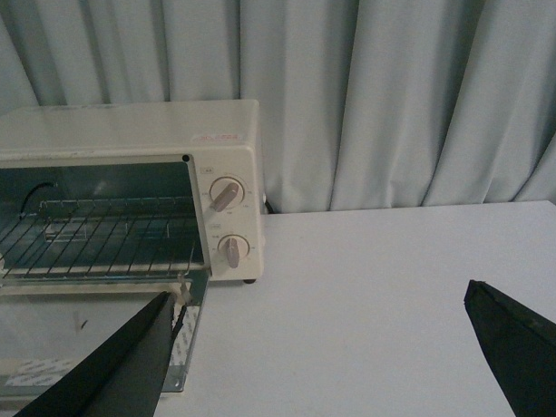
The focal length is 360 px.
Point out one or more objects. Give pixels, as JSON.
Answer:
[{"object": "oven", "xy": [122, 128]}]

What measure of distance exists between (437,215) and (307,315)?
1.113ft

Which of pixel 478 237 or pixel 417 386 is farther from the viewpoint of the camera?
pixel 478 237

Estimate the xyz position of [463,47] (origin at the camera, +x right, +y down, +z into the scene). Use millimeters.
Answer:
(270, -234, 525)

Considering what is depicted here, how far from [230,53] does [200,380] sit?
1.354 feet

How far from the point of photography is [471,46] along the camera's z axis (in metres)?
0.52

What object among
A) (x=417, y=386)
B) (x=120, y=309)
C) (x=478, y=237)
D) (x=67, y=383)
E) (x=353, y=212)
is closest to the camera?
(x=67, y=383)

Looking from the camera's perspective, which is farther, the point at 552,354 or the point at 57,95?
the point at 57,95

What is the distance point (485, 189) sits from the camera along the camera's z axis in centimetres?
64.5

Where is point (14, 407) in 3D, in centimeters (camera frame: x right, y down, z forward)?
(-25.3, 19.1, 33.9)

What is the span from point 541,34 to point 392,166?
0.860 feet

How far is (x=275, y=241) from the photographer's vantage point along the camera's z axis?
578mm

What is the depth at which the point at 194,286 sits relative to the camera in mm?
435

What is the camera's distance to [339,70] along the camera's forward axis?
1.751 ft

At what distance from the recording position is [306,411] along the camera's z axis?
1.105ft

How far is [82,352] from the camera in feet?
1.30

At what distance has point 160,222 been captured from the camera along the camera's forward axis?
1.738 ft

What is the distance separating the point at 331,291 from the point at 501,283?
233mm
